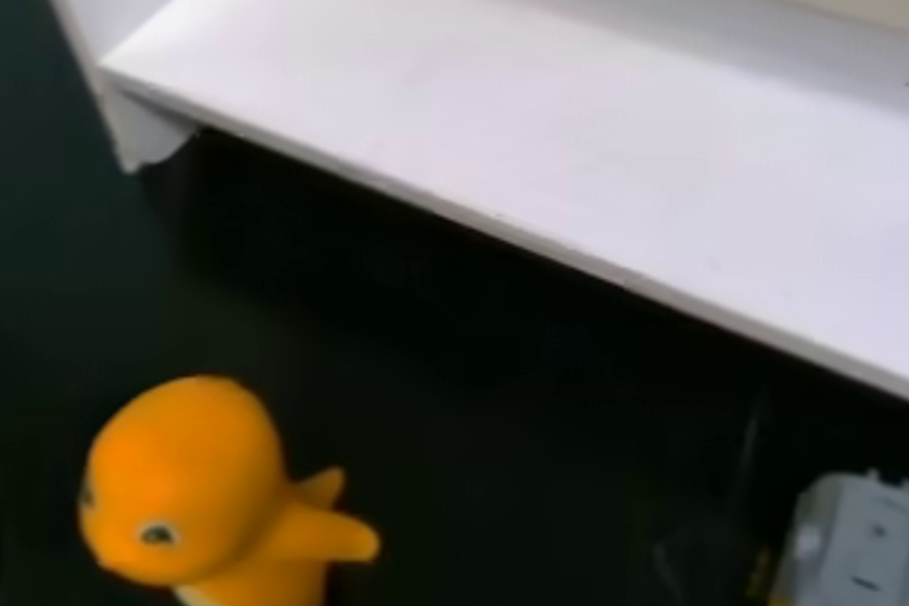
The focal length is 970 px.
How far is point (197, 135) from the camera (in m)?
0.61
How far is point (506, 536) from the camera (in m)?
0.42
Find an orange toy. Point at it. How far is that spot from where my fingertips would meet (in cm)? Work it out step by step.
Where the fingertips would meet: pixel (415, 599), depth ~ 9.6 cm
Orange toy: pixel (200, 521), depth ~ 30.3 cm
Ahead = object depth - fingertip depth = 30.3 - 9.6 = 20.7 cm
Right of the fingertips ~ -6.7 cm
Down from the fingertips ~ 5.2 cm
Straight-line distance = sqrt(ahead**2 + right**2 + down**2) = sqrt(20.7**2 + (-6.7)**2 + 5.2**2) = 22.4 cm
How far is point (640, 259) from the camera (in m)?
0.39
